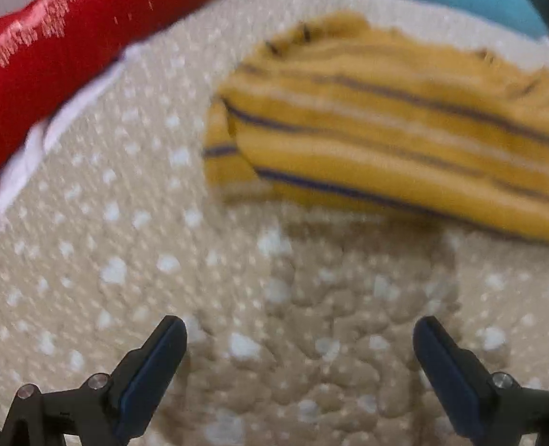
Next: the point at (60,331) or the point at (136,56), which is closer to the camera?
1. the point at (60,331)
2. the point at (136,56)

1

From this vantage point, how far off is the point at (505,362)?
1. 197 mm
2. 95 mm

2

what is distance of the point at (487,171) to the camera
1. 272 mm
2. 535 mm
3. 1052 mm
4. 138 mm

4

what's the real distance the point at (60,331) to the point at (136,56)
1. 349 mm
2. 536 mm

1

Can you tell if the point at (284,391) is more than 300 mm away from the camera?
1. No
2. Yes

1

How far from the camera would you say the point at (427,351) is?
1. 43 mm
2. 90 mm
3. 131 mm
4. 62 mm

2

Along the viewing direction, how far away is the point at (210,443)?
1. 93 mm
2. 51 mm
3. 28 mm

1

